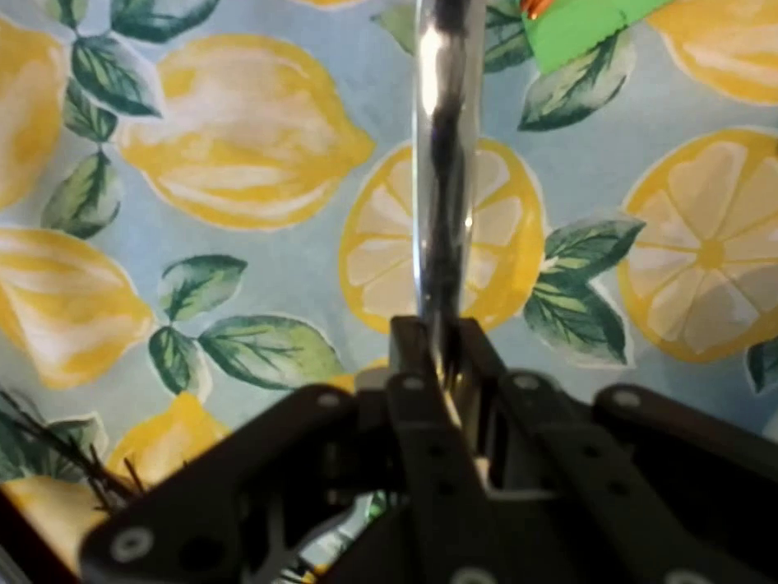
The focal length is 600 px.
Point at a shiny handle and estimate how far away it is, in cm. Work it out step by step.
Location: (446, 157)
Edges: (414, 179), (471, 182)
Size in pixels = sqrt((471 - 414)^2 + (182 - 179)^2) = 57 px
True size ≈ 1.5 cm
Distance = focal length * true size / size in pixels = 600 * 1.5 / 57 = 15.8 cm
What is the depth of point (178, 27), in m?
0.20
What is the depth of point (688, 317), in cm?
21.7
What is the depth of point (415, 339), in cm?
15.3
